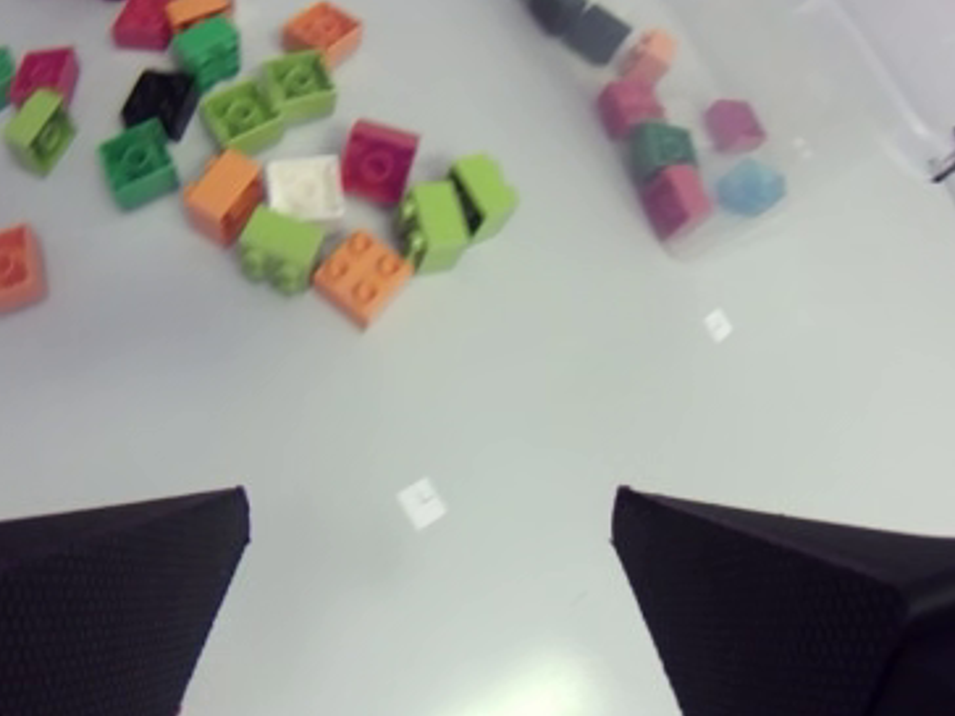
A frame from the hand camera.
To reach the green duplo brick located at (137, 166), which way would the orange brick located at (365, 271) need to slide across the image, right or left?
Left.

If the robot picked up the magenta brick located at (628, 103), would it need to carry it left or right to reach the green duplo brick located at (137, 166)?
Left.

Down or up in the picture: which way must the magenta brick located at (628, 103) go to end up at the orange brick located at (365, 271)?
Down.

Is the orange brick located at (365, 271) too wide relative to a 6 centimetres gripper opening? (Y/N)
N.

